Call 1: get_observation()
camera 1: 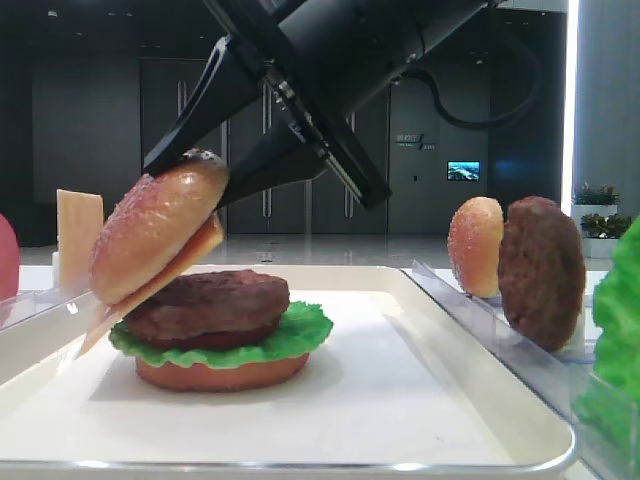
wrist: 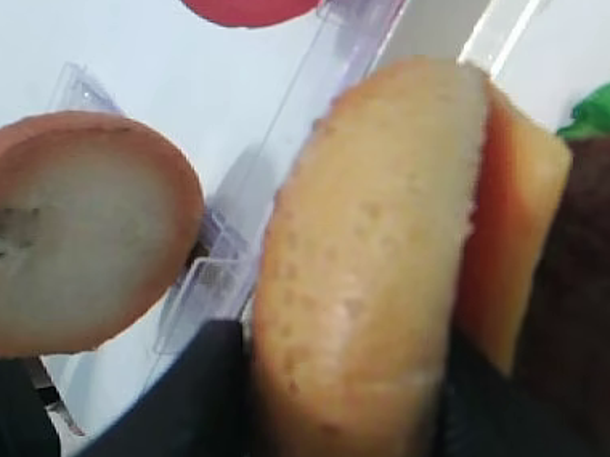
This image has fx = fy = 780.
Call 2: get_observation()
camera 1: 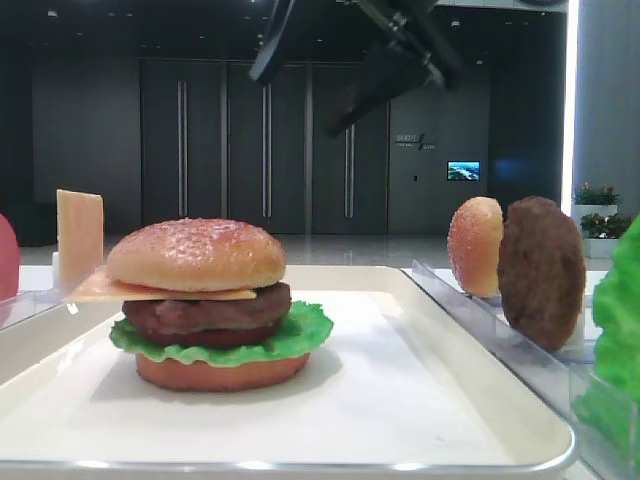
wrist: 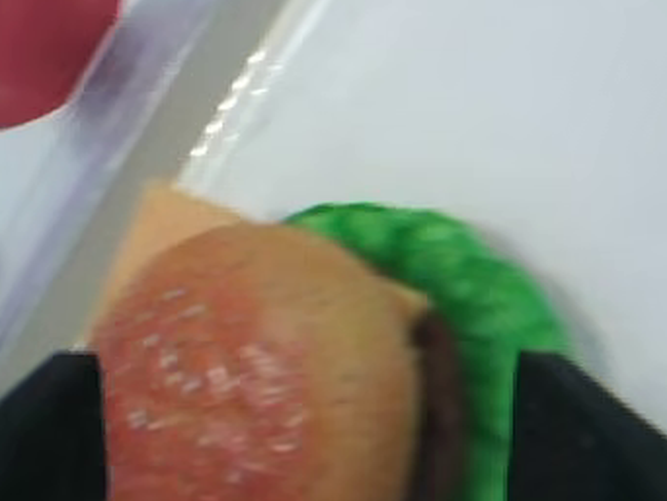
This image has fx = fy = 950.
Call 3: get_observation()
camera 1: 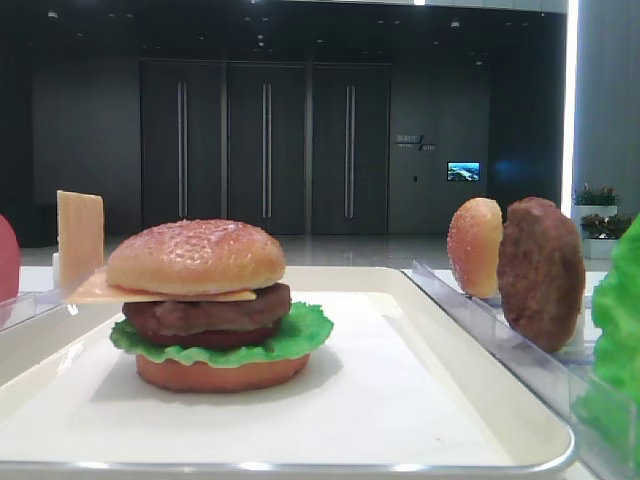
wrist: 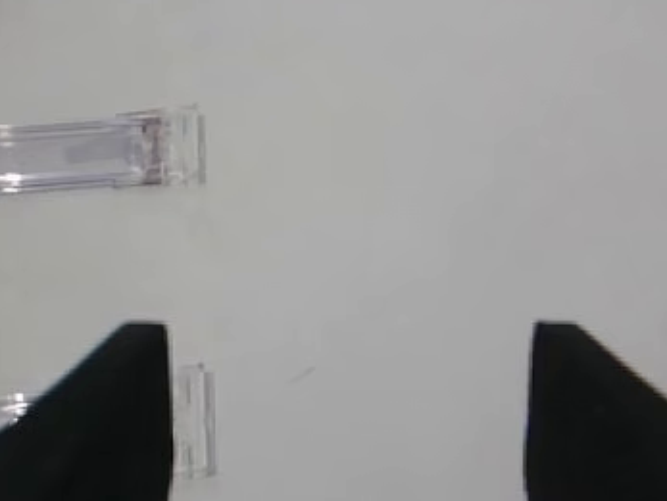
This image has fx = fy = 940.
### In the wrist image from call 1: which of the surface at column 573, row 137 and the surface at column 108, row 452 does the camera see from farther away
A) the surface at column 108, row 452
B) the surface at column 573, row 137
B

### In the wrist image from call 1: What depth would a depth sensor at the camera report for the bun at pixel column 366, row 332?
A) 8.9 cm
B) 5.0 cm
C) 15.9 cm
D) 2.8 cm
A

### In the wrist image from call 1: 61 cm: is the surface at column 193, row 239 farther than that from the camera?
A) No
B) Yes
A

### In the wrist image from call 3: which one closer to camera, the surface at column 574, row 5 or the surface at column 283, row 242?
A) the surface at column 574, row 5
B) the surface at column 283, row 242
B

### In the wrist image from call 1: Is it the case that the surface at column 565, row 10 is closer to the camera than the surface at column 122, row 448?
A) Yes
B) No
B

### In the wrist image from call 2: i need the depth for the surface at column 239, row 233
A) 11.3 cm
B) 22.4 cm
B

